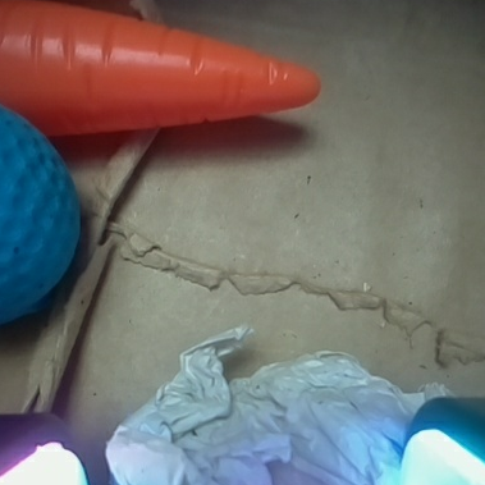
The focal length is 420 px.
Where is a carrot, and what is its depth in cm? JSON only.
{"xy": [78, 69], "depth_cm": 7.5}
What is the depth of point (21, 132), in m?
0.067
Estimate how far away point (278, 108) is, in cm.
8.0
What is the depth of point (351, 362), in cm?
8.6
